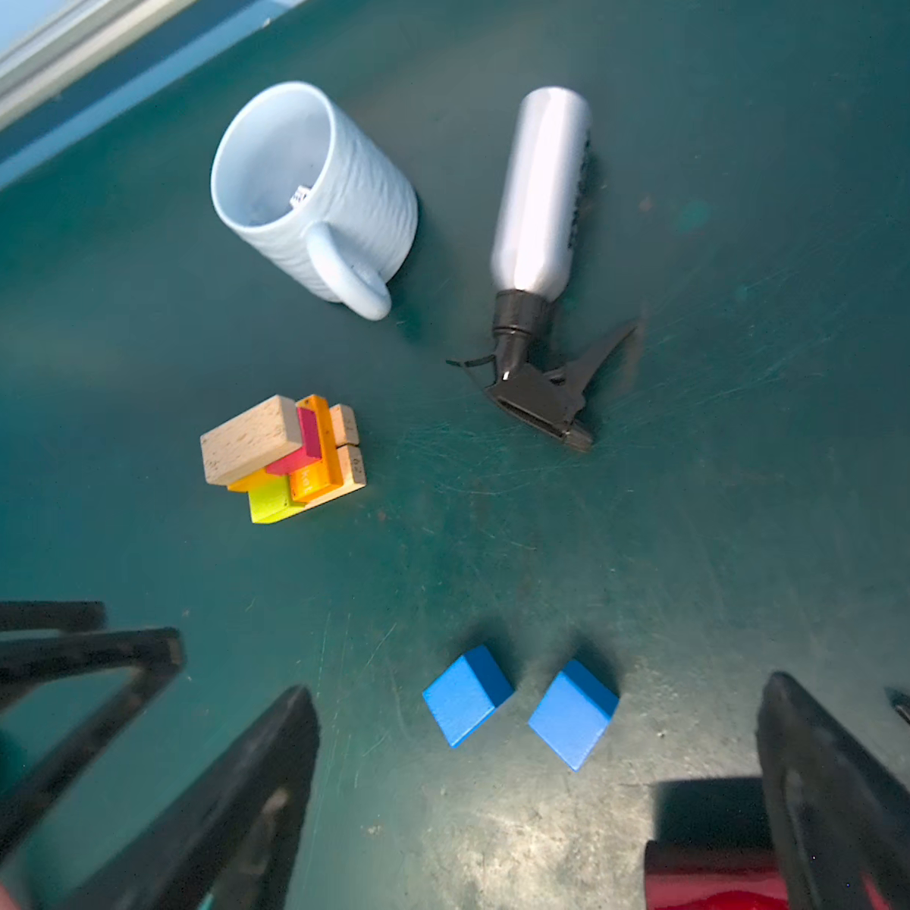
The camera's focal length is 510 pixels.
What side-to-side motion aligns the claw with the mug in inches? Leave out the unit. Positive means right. -4.4
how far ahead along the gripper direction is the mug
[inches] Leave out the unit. 9.5
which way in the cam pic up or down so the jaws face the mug up
